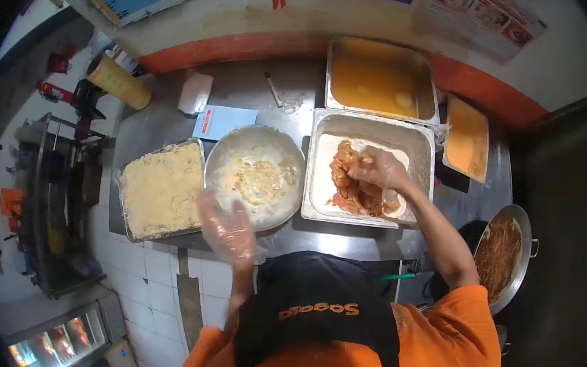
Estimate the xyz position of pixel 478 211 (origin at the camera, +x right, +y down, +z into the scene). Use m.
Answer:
(0.942, 0.138, 0.814)

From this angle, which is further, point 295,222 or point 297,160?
point 295,222

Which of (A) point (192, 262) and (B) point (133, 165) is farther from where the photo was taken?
(A) point (192, 262)

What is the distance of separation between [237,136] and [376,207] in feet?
1.387

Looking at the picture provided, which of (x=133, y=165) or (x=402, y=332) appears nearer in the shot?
(x=402, y=332)

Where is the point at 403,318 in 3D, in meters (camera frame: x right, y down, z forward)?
(0.156, 0.193, 0.239)

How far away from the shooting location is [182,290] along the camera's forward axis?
4.683 ft

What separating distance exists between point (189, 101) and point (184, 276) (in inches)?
54.10

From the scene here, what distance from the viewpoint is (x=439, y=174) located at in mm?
797

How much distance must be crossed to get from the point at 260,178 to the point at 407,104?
51.7 centimetres

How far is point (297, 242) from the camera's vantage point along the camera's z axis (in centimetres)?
63.9

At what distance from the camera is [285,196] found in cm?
61.2

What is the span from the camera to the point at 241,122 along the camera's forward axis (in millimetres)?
648

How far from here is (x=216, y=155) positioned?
1.825 feet

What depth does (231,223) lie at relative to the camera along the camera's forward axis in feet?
1.265

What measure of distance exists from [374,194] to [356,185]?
5.3cm

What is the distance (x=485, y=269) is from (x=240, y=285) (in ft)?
2.940

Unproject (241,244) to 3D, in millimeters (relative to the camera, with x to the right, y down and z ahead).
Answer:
(-95, 110, 382)

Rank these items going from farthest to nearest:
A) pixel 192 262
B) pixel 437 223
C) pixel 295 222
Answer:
pixel 192 262 > pixel 295 222 > pixel 437 223

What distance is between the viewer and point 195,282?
4.758ft

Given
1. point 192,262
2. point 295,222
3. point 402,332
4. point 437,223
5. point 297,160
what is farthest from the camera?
point 192,262

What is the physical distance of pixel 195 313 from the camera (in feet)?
4.610

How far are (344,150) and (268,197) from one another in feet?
0.832
